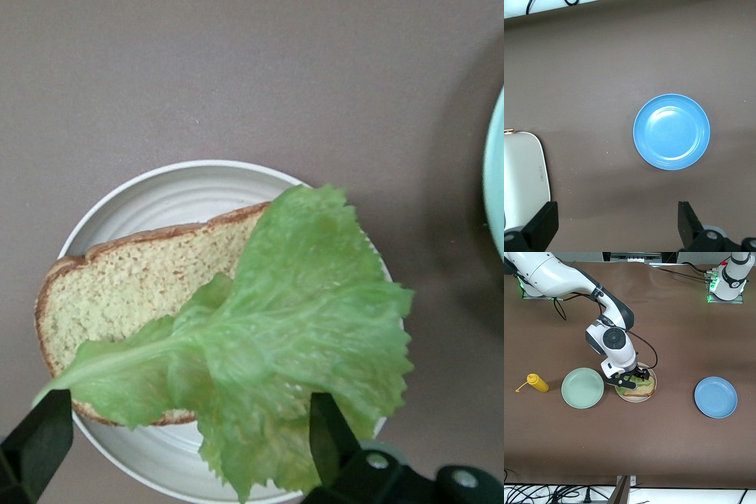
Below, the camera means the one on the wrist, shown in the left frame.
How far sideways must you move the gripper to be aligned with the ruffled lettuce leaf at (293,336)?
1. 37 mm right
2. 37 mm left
1
